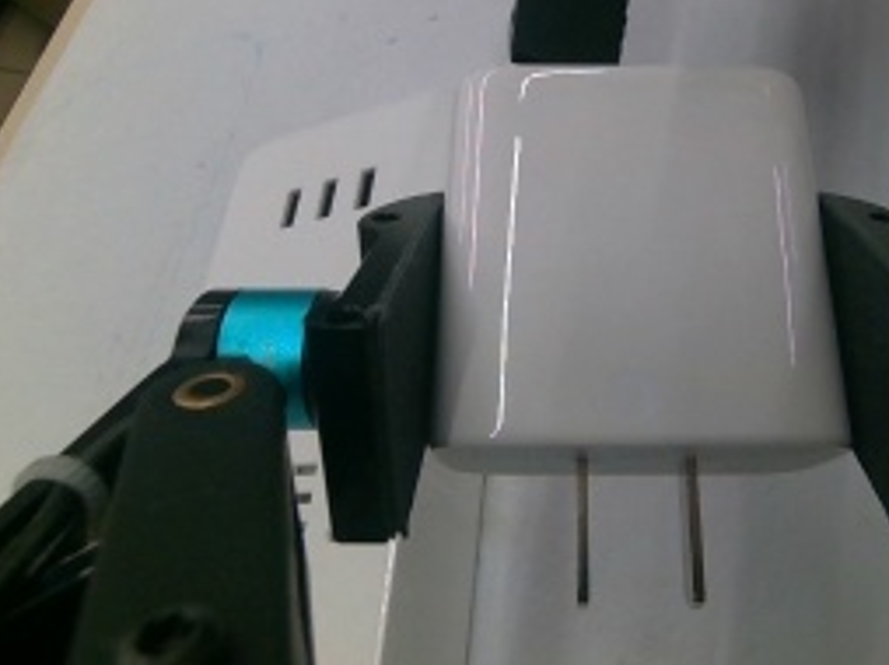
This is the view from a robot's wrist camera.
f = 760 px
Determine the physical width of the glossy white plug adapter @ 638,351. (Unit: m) 0.041
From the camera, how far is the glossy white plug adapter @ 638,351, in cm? 7.6
